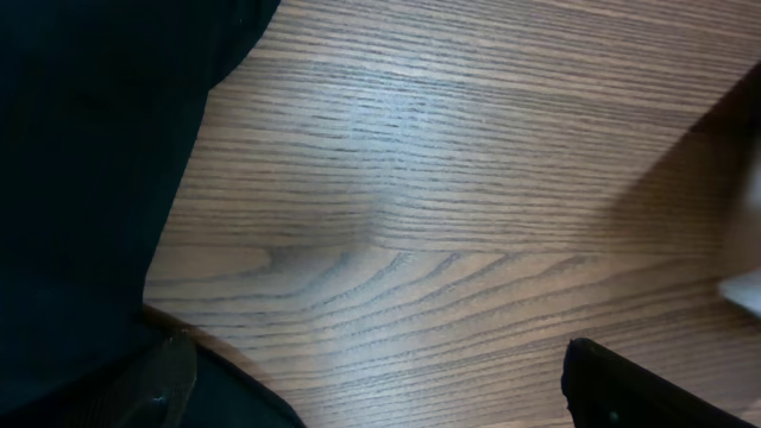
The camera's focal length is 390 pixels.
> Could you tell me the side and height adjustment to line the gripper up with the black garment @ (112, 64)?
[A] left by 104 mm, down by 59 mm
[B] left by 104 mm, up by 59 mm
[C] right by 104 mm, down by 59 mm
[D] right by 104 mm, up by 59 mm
[B] left by 104 mm, up by 59 mm
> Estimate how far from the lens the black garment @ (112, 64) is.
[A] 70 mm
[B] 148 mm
[B] 148 mm
